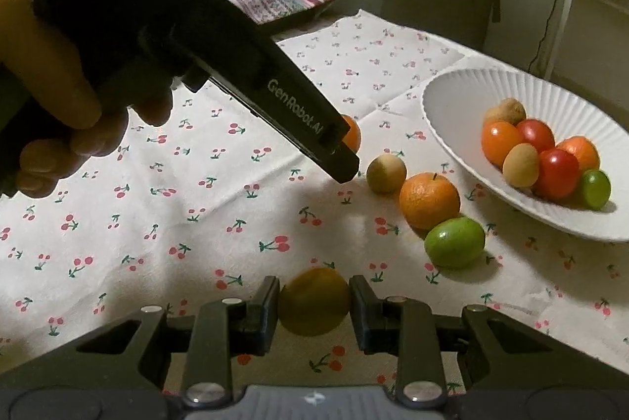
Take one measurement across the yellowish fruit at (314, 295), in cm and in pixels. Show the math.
Real size ≈ 2.7 cm
Edges: (314, 268), (314, 337)
Apparent size = 337 − 268 = 69 px
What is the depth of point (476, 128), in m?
0.27
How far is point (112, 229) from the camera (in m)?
0.21
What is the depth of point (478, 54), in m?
0.43
